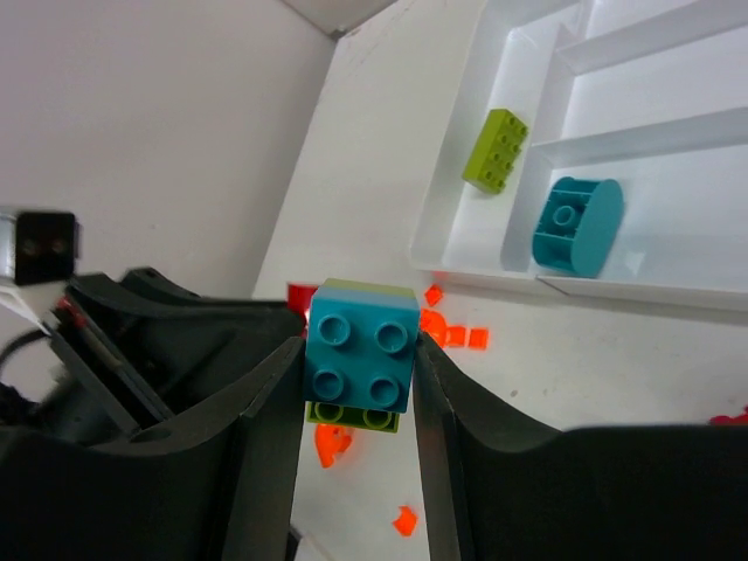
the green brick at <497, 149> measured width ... 4 centimetres
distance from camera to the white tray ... 33 centimetres
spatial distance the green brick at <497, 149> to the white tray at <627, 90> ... 10 centimetres
